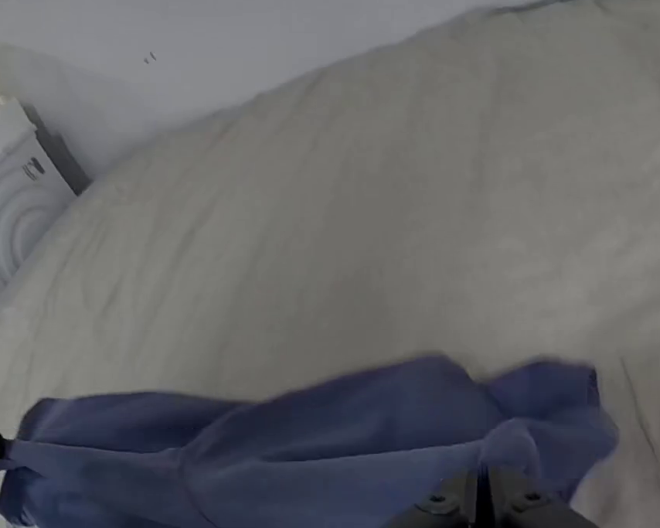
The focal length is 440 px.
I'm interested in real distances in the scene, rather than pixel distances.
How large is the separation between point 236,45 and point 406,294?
1151mm

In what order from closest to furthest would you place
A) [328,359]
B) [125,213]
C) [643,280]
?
1. [643,280]
2. [328,359]
3. [125,213]

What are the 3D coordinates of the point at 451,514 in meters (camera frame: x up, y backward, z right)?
(-0.051, -0.077, 0.021)

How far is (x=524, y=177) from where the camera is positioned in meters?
0.36

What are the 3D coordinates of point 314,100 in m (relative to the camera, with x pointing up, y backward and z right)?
(0.314, -0.835, -0.045)

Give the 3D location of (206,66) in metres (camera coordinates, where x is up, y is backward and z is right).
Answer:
(0.588, -1.280, -0.416)

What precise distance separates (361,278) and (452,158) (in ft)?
0.55

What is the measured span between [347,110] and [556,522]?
688mm

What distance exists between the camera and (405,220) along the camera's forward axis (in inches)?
15.61

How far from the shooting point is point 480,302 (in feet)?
0.95

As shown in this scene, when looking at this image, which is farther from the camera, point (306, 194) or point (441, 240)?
point (306, 194)

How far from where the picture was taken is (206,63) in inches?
49.95

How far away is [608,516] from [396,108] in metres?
0.56

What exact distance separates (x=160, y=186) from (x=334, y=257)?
0.63 metres

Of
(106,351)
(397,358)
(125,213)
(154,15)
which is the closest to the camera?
(397,358)

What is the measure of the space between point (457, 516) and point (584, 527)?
26 millimetres

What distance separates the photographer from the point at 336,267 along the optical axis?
0.40 metres

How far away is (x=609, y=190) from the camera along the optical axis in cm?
29.5

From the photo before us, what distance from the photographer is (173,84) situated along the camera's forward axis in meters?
1.35

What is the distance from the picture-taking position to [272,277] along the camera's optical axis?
17.26 inches

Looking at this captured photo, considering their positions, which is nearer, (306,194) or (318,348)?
(318,348)

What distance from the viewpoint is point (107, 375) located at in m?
0.49
